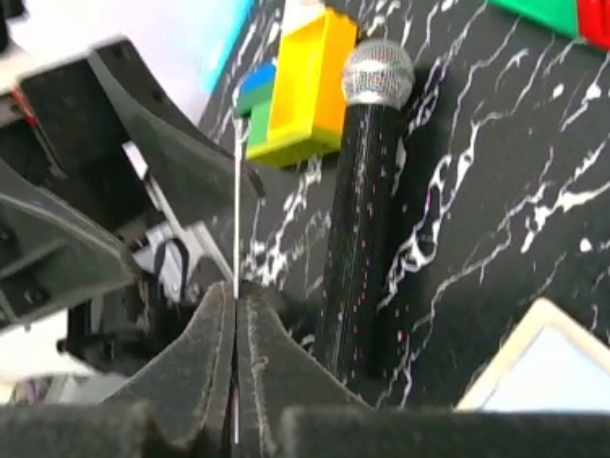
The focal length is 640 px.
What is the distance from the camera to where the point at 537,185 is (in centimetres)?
36.5

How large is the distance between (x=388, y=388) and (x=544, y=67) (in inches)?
8.60

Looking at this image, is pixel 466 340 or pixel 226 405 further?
pixel 466 340

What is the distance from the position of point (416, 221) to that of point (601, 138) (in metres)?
0.13

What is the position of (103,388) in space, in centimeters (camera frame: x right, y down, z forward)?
(-26.1, 20.7, 80.5)

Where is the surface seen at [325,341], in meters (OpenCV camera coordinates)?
(0.013, 0.074, 0.426)

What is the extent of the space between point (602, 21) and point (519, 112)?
0.271 ft

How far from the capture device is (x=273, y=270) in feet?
1.81

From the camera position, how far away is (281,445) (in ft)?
0.13

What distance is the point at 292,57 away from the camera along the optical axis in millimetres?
545

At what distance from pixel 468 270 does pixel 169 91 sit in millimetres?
488

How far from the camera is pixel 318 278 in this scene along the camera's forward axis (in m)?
0.50

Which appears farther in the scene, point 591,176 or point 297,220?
point 297,220

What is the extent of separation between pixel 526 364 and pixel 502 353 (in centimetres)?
1.7

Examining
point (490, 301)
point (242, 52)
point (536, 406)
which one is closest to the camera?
point (536, 406)

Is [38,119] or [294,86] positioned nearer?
[38,119]

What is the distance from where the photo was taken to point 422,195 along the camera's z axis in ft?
1.42

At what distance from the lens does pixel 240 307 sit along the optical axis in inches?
4.93

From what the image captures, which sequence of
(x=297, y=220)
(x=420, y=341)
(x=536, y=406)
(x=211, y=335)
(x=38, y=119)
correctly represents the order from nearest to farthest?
(x=211, y=335) → (x=38, y=119) → (x=536, y=406) → (x=420, y=341) → (x=297, y=220)

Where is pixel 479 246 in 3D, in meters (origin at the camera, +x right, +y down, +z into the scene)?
(0.102, 0.010, 0.388)

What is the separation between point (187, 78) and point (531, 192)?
1.625 ft

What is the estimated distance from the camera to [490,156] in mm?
395

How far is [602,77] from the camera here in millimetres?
348
